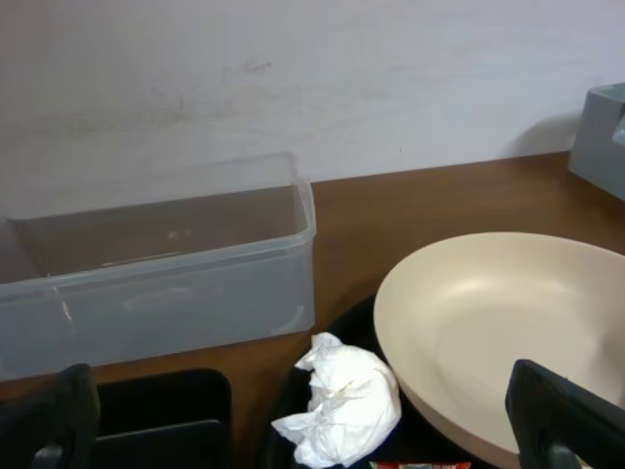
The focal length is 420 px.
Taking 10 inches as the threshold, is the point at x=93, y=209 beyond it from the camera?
yes
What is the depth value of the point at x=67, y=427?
3.2 inches
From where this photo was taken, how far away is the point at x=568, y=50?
21.8 inches
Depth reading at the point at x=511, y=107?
23.1 inches
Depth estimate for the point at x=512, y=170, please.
23.3 inches
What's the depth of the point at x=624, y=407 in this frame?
10.3 inches
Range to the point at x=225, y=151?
23.7 inches
